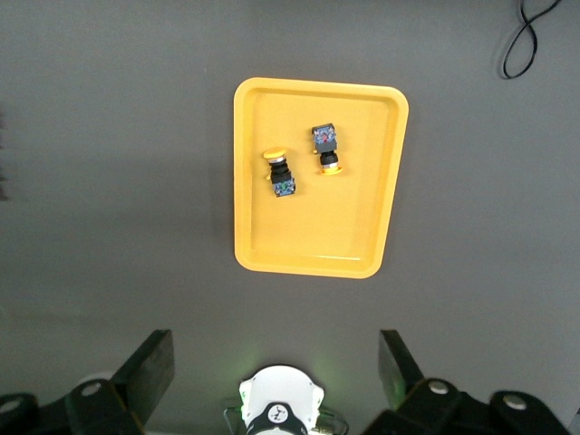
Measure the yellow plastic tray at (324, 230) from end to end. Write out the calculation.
Actual size ≈ 32.9 cm
Edges: (309, 273), (322, 83)
Size in pixels = √((322 − 309)² + (273 − 83)²) = 190 px
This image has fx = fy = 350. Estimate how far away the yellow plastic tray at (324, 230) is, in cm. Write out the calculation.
Depth = focal length × actual size ÷ size in pixels = 350 × 32.9 ÷ 190 = 60.6 cm
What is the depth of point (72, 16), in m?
0.53
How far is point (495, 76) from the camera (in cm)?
52.8
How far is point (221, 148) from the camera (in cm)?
59.1
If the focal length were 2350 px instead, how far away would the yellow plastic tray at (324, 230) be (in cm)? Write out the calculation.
Depth = focal length × actual size ÷ size in pixels = 2350 × 32.9 ÷ 190 = 406.9 cm
